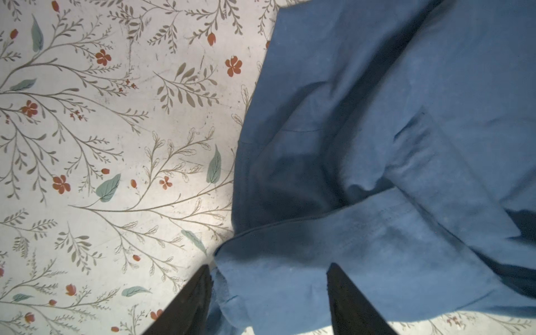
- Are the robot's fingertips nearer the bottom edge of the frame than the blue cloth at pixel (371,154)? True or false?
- true
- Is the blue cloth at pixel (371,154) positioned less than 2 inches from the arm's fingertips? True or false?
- false
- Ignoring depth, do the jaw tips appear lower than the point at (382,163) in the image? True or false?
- true
